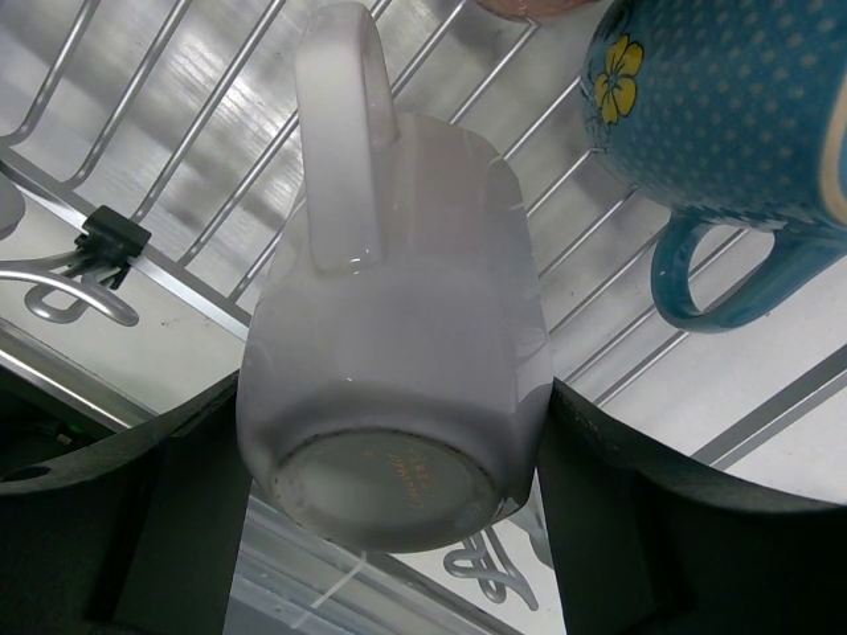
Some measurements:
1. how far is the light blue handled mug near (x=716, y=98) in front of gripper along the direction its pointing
33 mm more.
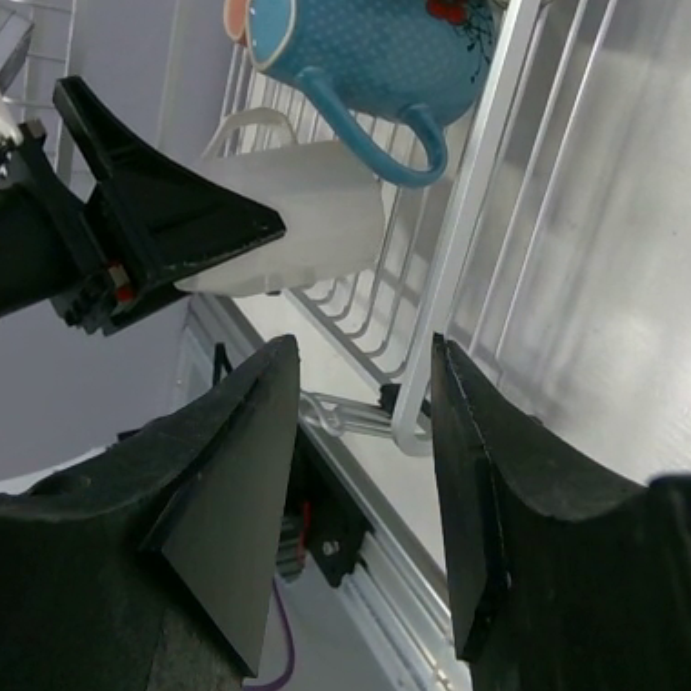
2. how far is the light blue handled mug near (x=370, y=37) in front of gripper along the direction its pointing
207 mm more.
